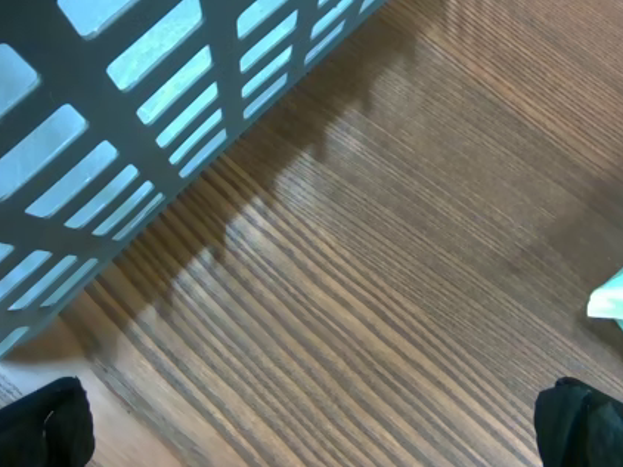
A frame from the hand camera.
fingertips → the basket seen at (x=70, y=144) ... 0.08 metres.
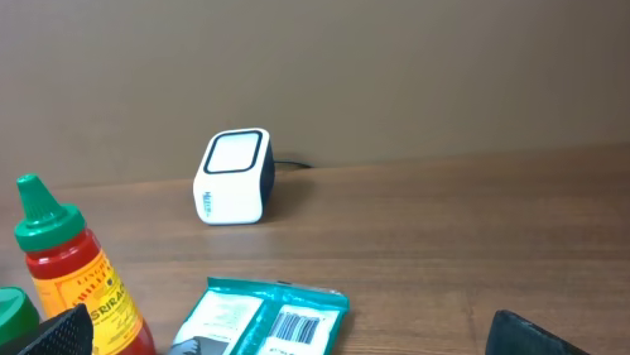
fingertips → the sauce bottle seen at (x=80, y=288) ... 0.22 metres.
